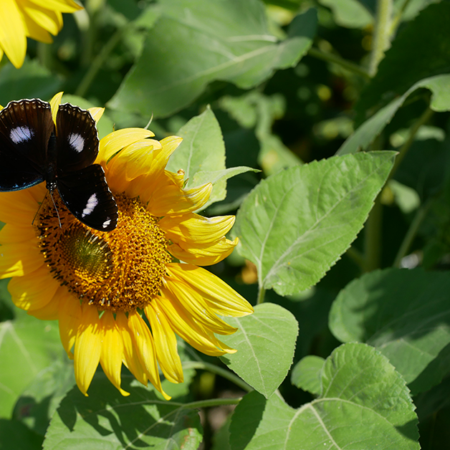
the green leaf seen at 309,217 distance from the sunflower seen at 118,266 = 3.6 in.
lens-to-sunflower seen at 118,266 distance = 13.5 in.
